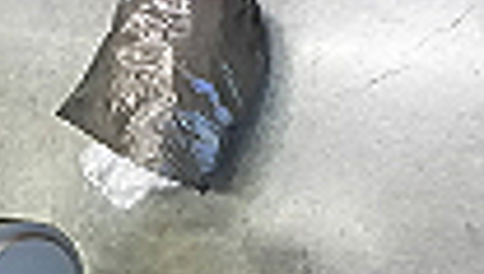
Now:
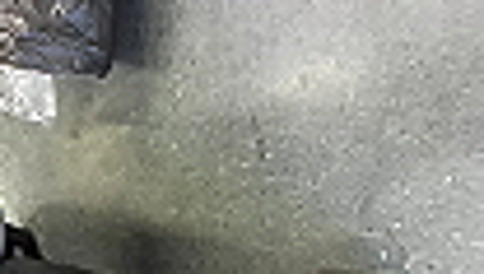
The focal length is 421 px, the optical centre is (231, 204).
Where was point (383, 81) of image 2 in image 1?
[392, 244]
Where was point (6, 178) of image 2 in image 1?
[85, 254]
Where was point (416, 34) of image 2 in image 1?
[412, 222]
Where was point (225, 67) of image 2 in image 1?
[289, 213]
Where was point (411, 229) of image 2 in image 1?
out of view
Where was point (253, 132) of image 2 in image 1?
[302, 258]
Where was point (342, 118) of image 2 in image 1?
[364, 260]
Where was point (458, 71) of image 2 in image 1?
[435, 247]
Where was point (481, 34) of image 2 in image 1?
[448, 230]
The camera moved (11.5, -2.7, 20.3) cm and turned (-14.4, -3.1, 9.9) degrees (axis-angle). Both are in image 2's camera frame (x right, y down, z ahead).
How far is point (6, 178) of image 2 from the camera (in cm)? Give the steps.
Same point in image 1: (85, 254)
Lens distortion: small
Corrected for the turn = (85, 254) rotated by (14.4, 3.1, -9.9) degrees = (112, 170)
Disparity in x = 112 - 6 = 106 px
Pixels from centre = 112 - 231 = -119 px
Depth = (focal length * move right - pixels from centre * move ahead) / disparity = (421 * 11.5 - (-119) * 20.3) / 106 = (4841.5 - (-2415.7)) / 106 = 7257.2 / 106 = 68.5 cm
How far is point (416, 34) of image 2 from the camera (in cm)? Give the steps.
Same point in image 1: (412, 222)
Lens distortion: small
Corrected for the turn = (412, 222) rotated by (14.4, 3.1, -9.9) degrees = (437, 79)
Disparity in y = 79 - 34 = 45 px
Pixels from centre = 79 - 204 = -125 px
Depth = (focal length * move down - pixels from centre * move ahead) / disparity = (421 * (-2.7) - (-125) * 20.3) / 45 = (-1136.7 - (-2537.5)) / 45 = 1400.8 / 45 = 31.1 cm
